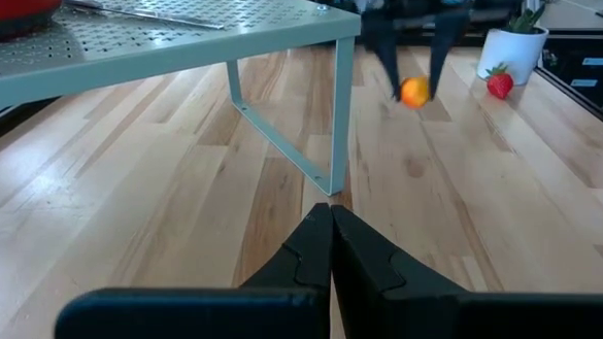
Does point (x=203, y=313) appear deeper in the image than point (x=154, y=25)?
no

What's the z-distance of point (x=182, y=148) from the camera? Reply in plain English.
I'd estimate 0.365 metres.

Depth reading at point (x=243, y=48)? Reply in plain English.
Estimated at 0.185 metres.

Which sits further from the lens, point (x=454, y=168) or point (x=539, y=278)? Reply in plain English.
It would be point (x=454, y=168).

